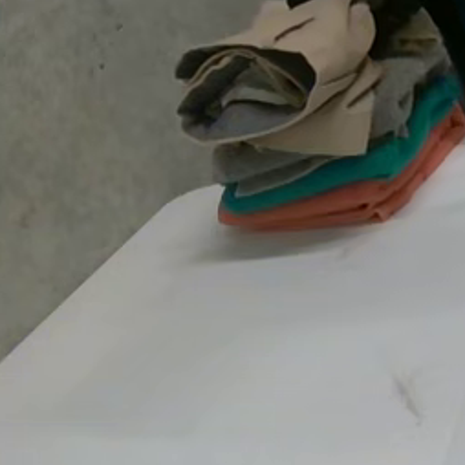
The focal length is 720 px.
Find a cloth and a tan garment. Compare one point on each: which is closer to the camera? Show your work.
Cloth: pixel (372, 198), depth ~ 63.8 cm
Tan garment: pixel (306, 50), depth ~ 56.8 cm
Depths: 56.8 < 63.8
Answer: tan garment
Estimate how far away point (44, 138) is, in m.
0.883
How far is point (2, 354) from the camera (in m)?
0.790
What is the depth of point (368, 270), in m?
0.584
